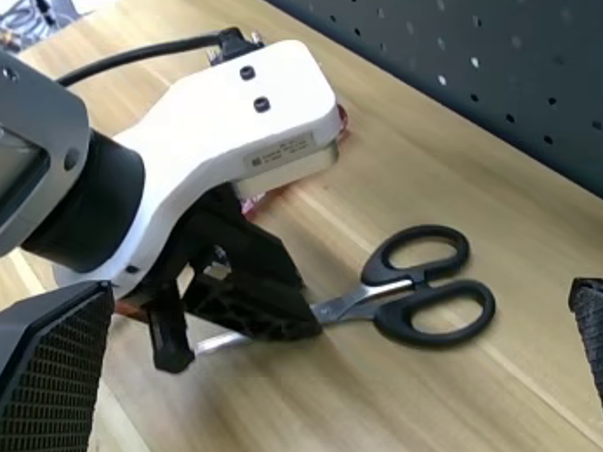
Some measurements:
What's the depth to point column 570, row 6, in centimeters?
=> 28.5 cm
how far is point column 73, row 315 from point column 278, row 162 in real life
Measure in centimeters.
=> 15.2 cm
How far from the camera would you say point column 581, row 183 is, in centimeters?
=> 34.2 cm
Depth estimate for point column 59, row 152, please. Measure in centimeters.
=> 20.1 cm
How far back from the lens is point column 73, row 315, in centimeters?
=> 8.8 cm
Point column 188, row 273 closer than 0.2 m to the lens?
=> No
